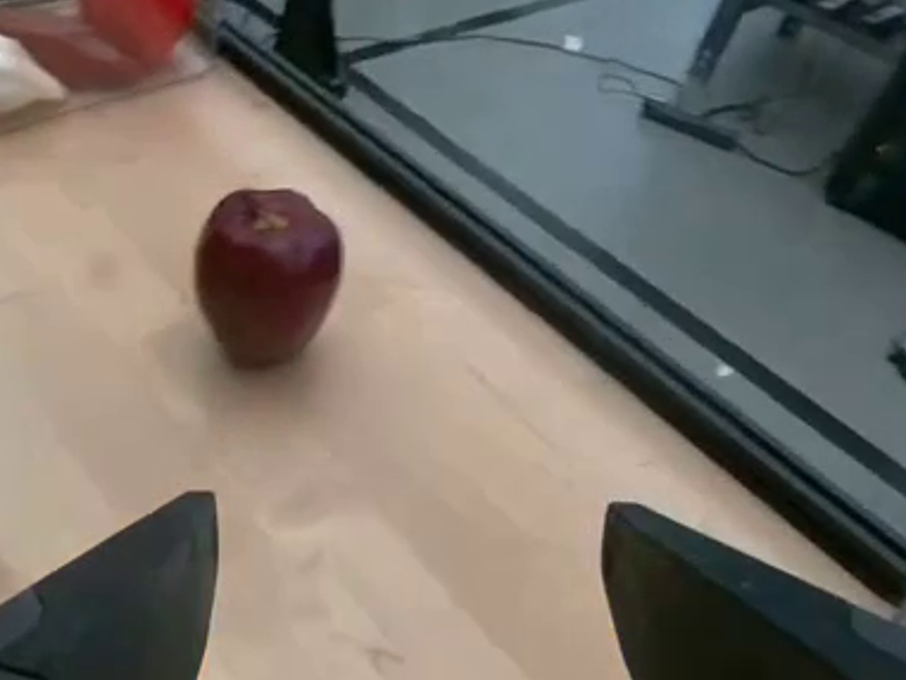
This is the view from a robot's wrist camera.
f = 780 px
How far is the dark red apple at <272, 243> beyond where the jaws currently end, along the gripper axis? 242 mm or so.
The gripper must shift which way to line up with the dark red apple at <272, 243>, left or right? Left!
